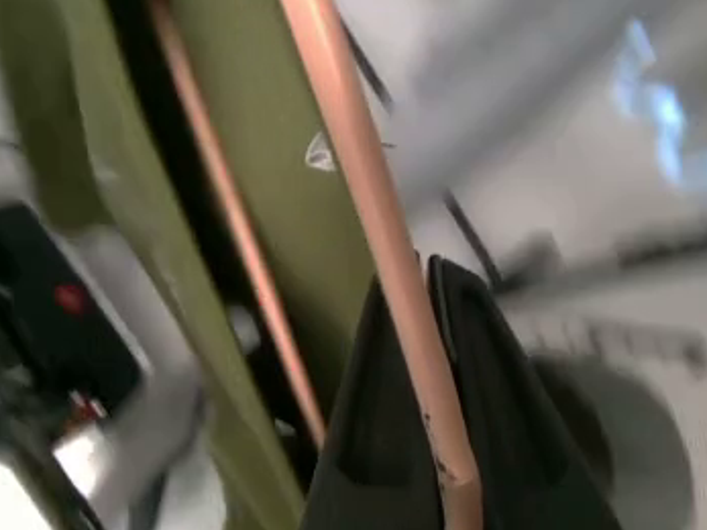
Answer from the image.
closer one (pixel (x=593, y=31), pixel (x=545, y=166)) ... pixel (x=593, y=31)
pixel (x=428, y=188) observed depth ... 74 cm
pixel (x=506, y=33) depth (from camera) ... 48 cm
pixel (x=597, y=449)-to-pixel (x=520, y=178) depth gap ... 23 cm
